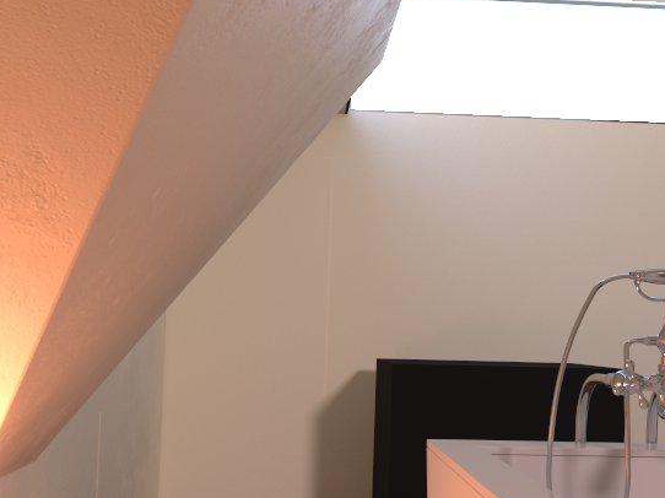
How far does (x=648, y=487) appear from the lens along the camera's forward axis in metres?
2.14

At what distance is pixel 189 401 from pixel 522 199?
1824mm

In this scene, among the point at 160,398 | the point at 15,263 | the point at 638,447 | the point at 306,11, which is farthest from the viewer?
the point at 160,398

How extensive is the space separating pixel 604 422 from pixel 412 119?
185 cm

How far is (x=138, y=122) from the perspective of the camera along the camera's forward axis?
46.9 inches

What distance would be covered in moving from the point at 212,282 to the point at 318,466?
984 mm

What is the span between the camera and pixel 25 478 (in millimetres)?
2512

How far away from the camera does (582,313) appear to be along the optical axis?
2.02m

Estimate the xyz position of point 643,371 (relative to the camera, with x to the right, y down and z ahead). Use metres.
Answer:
(1.48, 0.58, 5.09)

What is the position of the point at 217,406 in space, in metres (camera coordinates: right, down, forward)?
(-0.53, 0.73, 5.02)

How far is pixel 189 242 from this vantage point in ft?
7.04

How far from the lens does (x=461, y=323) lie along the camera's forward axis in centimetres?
508

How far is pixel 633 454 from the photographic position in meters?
2.15

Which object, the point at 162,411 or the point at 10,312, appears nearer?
the point at 10,312

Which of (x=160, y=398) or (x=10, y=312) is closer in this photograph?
(x=10, y=312)

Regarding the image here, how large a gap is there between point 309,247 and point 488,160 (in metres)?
0.95

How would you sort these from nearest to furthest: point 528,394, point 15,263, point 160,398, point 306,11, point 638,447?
1. point 15,263
2. point 306,11
3. point 638,447
4. point 528,394
5. point 160,398

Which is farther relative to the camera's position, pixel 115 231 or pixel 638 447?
pixel 638 447

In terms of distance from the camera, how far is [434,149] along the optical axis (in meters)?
5.15

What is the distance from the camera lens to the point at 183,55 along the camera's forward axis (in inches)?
45.4

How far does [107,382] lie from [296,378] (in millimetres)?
1596

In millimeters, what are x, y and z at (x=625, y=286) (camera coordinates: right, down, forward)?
(1394, 178, 5120)

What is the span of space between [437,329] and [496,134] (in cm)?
97
